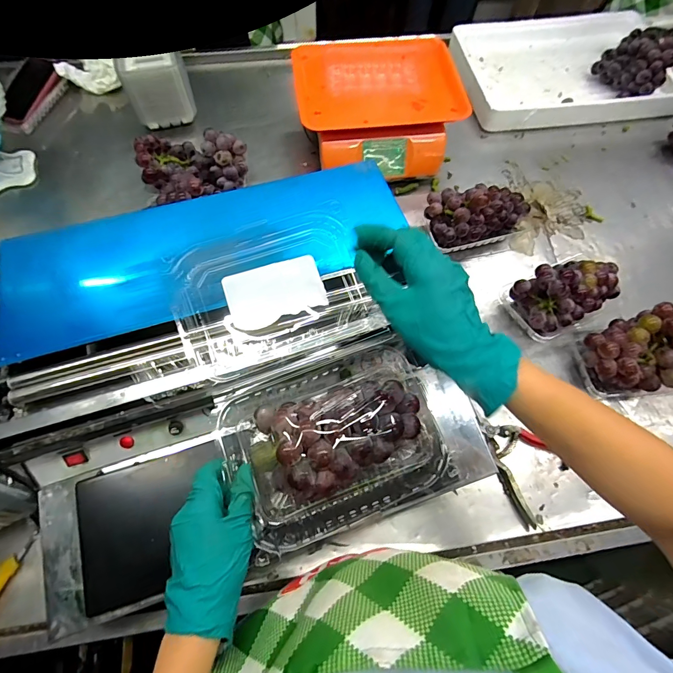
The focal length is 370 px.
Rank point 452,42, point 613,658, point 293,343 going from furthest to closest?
1. point 452,42
2. point 293,343
3. point 613,658

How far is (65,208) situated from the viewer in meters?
0.746

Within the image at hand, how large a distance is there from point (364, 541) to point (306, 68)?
82.0 cm

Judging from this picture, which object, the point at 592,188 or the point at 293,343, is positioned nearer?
the point at 293,343

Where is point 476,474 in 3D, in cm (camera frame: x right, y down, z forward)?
(16.1, 15.9, 42.9)

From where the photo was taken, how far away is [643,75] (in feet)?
2.828

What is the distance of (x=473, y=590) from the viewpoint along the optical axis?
209 millimetres

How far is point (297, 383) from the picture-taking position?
0.388 m

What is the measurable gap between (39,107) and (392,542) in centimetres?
110.9

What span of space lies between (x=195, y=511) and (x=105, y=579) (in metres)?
0.169

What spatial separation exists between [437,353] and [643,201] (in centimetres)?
80.5

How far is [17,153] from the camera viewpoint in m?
0.743

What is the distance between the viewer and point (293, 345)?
40.3 cm

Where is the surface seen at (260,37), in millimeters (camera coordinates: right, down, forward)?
(-227, -887, 1106)

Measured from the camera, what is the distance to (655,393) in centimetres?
60.0

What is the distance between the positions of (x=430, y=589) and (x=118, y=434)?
34.3cm

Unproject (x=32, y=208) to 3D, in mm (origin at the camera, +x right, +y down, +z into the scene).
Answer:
(-600, -252, 736)

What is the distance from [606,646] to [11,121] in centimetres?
121.7

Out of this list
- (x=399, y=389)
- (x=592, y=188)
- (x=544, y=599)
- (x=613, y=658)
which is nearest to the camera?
(x=613, y=658)

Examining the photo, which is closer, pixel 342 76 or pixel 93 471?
pixel 93 471

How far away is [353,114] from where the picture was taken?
67.7 centimetres

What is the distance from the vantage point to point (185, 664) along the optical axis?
0.253 m

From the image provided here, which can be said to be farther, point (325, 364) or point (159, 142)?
point (159, 142)
